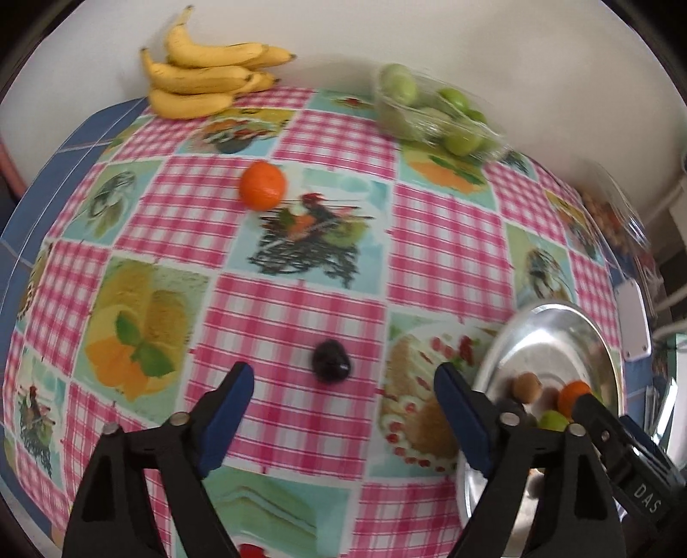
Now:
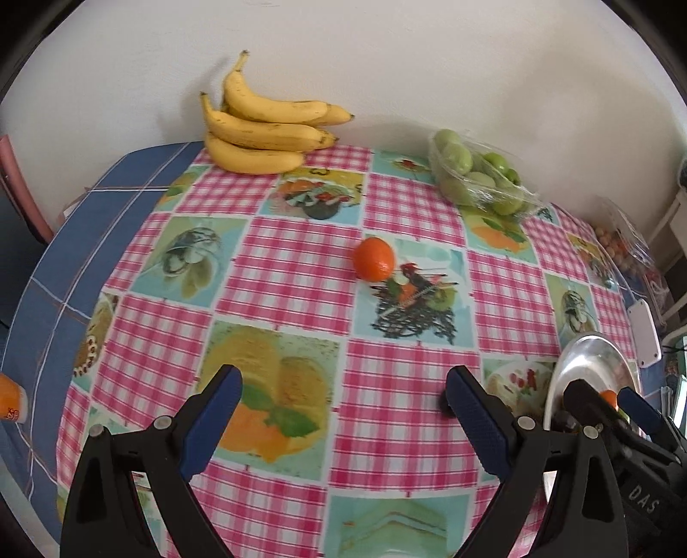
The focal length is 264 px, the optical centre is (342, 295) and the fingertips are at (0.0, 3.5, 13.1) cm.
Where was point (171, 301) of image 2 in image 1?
[86, 242]
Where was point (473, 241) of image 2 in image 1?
[408, 176]
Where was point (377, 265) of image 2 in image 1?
[261, 191]
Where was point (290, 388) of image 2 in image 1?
[156, 323]
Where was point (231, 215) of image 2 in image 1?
[152, 158]
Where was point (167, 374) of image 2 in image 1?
[72, 310]
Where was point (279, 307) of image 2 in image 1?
[164, 241]
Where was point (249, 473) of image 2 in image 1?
[115, 410]
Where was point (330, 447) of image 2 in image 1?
[182, 394]
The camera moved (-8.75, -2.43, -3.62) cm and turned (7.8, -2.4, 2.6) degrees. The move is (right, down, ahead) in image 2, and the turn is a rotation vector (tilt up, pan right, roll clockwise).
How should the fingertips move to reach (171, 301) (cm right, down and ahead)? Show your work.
Same point in image 1: (86, 242)
Lens distortion: too large to triangulate
Estimated depth ≈ 22.1 cm
Right of the camera ≈ -16.8 cm
Down from the camera ≈ 0.6 cm
From the fingertips = (right, down, depth) − fingertips = (-16.8, 0.6, 22.1) − (0.0, 3.5, 13.1) = (-16.8, -2.9, 9.0) cm
Between the fingers? no
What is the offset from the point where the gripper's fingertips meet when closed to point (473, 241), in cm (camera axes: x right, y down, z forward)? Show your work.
Same point in image 1: (408, 176)
Lens distortion: too large to triangulate
Estimated depth ≈ 28.7 cm
Right of the camera ≈ 15.9 cm
Down from the camera ≈ -6.5 cm
From the fingertips = (right, down, depth) − fingertips = (15.9, -6.5, 28.7) − (0.0, 3.5, 13.1) = (15.9, -10.0, 15.6) cm
Between the fingers? no
